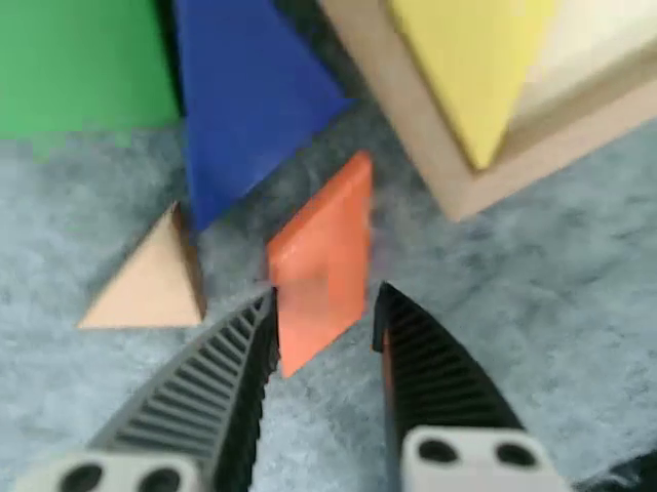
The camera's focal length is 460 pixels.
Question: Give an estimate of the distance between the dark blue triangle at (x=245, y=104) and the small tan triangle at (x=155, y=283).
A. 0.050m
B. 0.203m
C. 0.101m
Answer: A

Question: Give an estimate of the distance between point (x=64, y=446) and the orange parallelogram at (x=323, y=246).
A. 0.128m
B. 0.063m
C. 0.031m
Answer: A

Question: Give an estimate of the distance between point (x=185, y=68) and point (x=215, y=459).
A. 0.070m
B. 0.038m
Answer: A

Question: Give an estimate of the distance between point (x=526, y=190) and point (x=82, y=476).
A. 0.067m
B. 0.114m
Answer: B

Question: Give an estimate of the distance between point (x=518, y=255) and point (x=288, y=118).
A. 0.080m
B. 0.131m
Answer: A

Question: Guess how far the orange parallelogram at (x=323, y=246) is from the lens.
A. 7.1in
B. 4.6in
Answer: B

